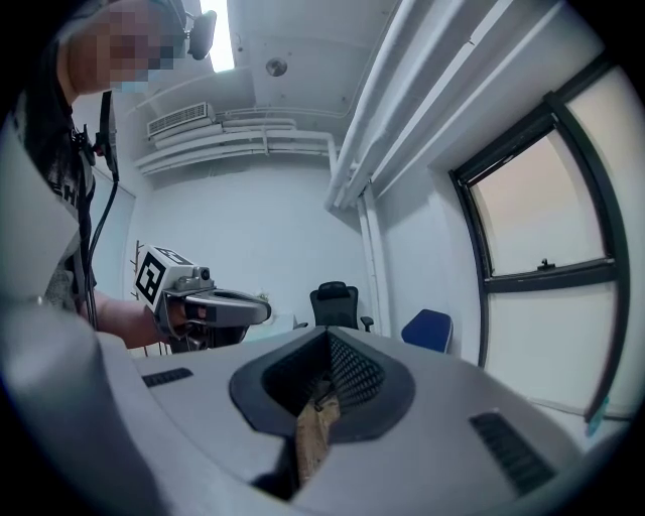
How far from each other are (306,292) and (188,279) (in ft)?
5.23

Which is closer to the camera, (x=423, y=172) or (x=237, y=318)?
(x=237, y=318)

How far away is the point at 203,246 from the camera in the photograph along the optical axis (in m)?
1.59

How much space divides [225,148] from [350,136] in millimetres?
1627

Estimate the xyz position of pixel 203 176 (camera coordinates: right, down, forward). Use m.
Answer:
(-1.780, -1.144, 1.717)

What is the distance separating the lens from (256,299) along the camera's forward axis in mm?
196

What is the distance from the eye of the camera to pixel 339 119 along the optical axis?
5.366ft

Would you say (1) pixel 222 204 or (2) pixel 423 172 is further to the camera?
(1) pixel 222 204

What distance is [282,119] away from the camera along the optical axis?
143.0cm

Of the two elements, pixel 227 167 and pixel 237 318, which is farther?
pixel 227 167

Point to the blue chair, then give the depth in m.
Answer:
(428, 330), 0.778 m

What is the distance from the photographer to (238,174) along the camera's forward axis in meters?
1.81

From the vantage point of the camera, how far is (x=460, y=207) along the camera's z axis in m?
0.89

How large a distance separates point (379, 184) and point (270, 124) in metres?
1.51

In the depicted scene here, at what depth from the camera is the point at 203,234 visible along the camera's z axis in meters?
1.61

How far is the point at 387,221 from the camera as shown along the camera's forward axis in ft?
5.08

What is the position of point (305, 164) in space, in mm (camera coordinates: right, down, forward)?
(-279, -1315, 2008)

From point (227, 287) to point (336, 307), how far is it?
126.8cm
